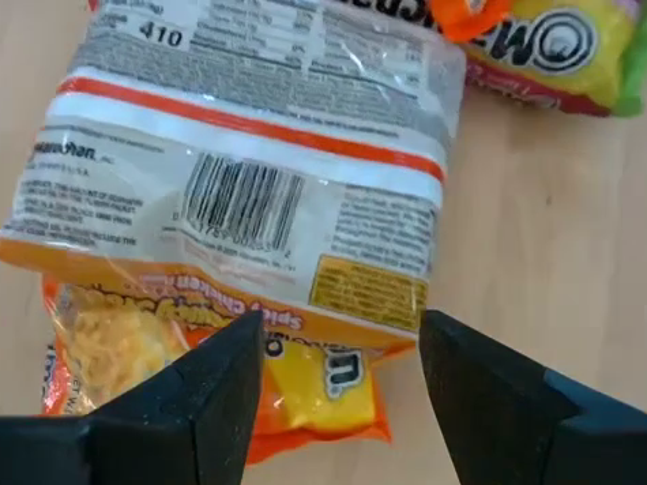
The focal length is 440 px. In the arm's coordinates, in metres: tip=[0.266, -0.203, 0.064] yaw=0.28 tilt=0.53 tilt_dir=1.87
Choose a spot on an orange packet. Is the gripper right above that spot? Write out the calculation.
Orange packet: at (316, 387)
Going straight down, the gripper lands at: (335, 327)
Offset right in the image ≈ -0.005 m
Offset up in the image ≈ -0.025 m
Image right, in the arm's axes = (cos(yaw), sin(yaw)) = (cos(0.28), sin(0.28)) = (0.961, 0.276)
Image up, in the arm's axes = (-sin(yaw), cos(yaw)) = (-0.276, 0.961)
Move = offset right × image right + offset up × image up = -0.005 × (0.961, 0.276) + (-0.025) × (-0.276, 0.961) = (0.002, -0.025) m
Target = tip + move = (0.266, -0.203) + (0.002, -0.025) = (0.268, -0.228) m
Length of the move = √(0.002² + (-0.025)²) = 0.025 m
Lined up (within 0.02 m)? 0.025 ≥ 0.02, so no
